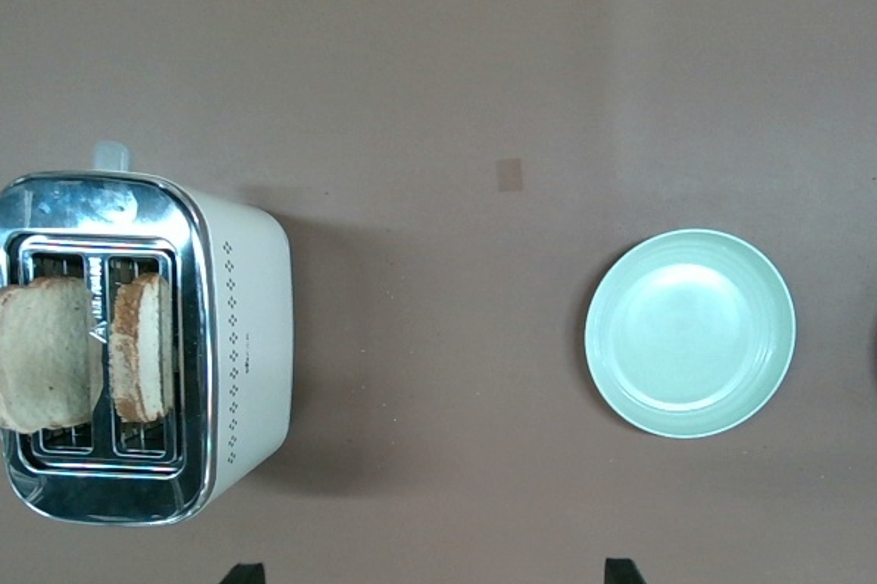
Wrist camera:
If the centre marker had to be moved to sit on the toaster, should the marker go left or right?
left
If someone looks at this photo as it is, which side, right or left, should they search for the toaster?
left
